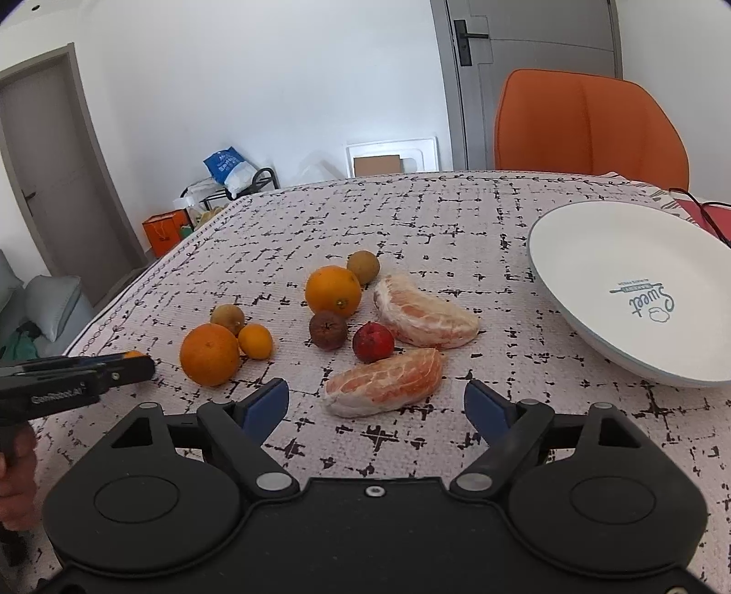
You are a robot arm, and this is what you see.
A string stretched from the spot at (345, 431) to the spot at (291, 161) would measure 1.9 m.
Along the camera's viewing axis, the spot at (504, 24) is 1.1 m out.
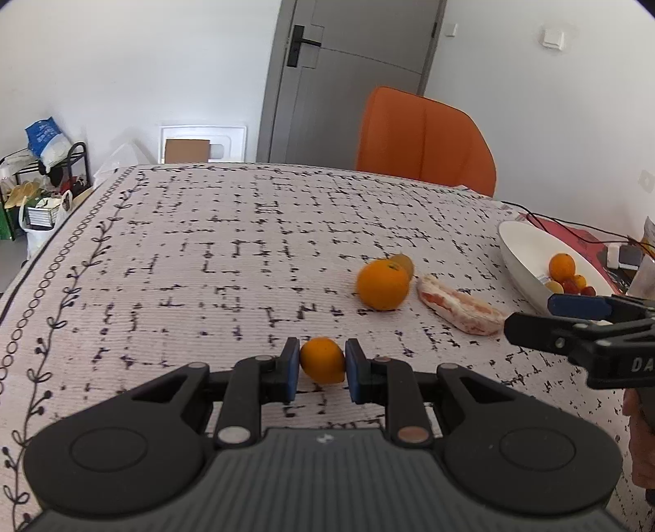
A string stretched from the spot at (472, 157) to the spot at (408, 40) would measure 1.1 m.
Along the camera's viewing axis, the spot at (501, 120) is 1.0 m out.
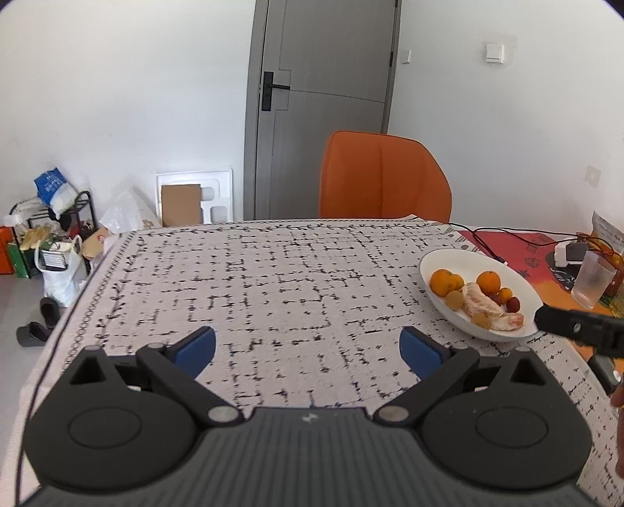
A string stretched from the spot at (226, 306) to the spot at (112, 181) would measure 1.7 m.
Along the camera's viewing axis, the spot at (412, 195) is 0.9 m out.
